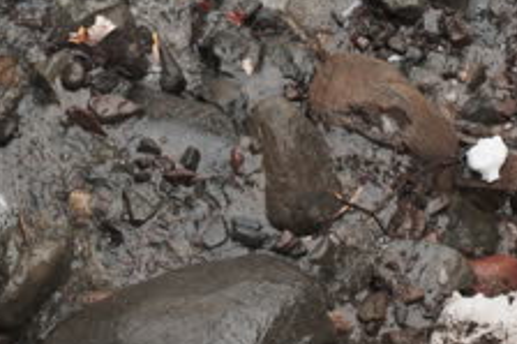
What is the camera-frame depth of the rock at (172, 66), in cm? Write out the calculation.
Opposite edges: (169, 46), (171, 93)
Physical size parallel to the image plane ≈ 23.9 cm
Apparent size = sqrt((171 - 169)^2 + (93 - 46)^2) = 47 px
Focal length ≈ 930 px
Distance = focal length * physical size / apparent size = 930 * 23.9 / 47 = 472.9 cm
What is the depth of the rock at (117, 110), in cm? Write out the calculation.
Opposite edges: (89, 111), (140, 105)
Physical size parallel to the image plane ≈ 25.4 cm
Apparent size = sqrt((140 - 89)^2 + (111 - 105)^2) = 51 px
Distance = focal length * physical size / apparent size = 930 * 25.4 / 51 = 463.2 cm
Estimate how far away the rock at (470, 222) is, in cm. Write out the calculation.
Opposite edges: (470, 194), (470, 257)
Physical size parallel to the image plane ≈ 31.0 cm
Apparent size = 257 - 194 = 63 px
Distance = focal length * physical size / apparent size = 930 * 31.0 / 63 = 457.6 cm
